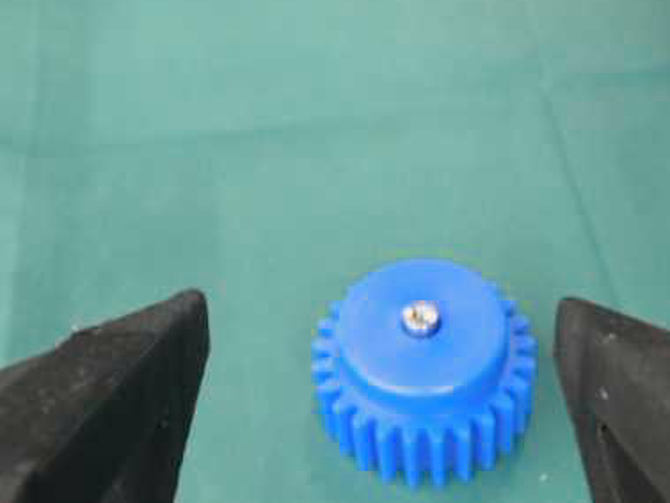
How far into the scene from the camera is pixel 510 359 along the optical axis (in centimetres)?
39.8

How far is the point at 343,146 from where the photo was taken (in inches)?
20.48

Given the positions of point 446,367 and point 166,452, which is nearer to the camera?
point 166,452

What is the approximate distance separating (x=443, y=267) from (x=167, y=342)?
0.289 m

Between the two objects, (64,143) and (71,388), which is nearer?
(71,388)

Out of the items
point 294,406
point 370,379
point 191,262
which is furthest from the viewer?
point 191,262

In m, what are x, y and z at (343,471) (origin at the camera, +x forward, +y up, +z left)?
(0.410, -0.079, -0.003)

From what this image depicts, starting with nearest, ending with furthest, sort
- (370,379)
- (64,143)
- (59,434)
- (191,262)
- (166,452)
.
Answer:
1. (59,434)
2. (166,452)
3. (370,379)
4. (191,262)
5. (64,143)

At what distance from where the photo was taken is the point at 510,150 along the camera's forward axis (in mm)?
510

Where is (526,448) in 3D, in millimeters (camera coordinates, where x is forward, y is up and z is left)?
(409, -71, -69)

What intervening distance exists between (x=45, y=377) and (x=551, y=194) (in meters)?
0.397

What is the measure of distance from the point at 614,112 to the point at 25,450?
457 mm

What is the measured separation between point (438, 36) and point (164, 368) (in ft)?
1.500

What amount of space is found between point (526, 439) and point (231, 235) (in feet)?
0.512

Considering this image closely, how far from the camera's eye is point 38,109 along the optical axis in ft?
1.813

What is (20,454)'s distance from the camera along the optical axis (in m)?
0.096

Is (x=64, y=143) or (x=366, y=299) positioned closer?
(x=366, y=299)

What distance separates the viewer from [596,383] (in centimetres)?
13.3

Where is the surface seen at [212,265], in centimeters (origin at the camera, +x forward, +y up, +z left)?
(48.0, -0.6, 5.0)

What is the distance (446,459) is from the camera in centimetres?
39.7

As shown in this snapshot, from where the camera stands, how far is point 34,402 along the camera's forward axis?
107 mm

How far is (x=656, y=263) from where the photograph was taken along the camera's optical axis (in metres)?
0.461

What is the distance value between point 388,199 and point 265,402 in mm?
113
